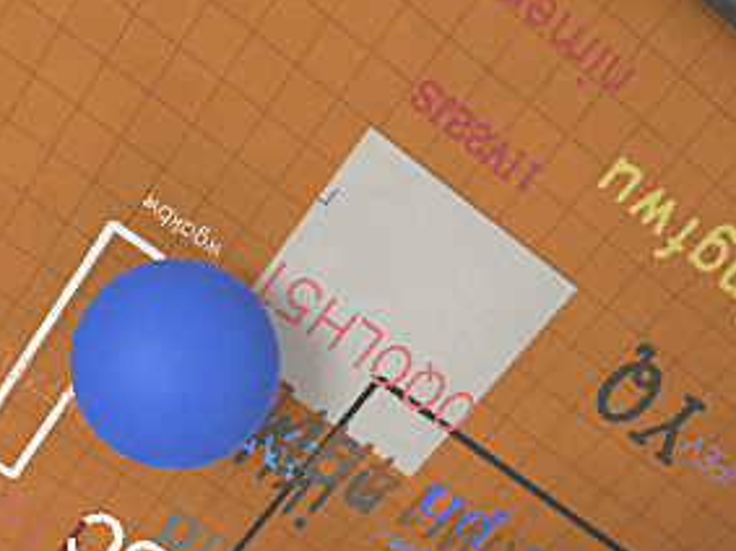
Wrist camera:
Query: Quick sanity check: the ball at [175, 365] more than 0.15 metres out from the camera?
Result: Yes
Query: How far away does the pencil at [732, 1] sit from the point where this was shot (m)? Just the number.
Result: 0.268
Query: How far would I have to move to get from the ball at [175, 365] to the pencil at [732, 1] in a straight line (m)? Just the number.
Result: 0.198
Query: I wonder if point [92, 37] is further away from the camera than point [490, 380].
Result: No
Query: Point [339, 385] — depth (m)? Just the number.
Result: 0.277
Query: From where this photo was taken, how far away is point [729, 463] (m)? Just the number.
Result: 0.310
Query: How far does the camera sit from point [516, 328] (m)? Just the number.
Result: 0.285
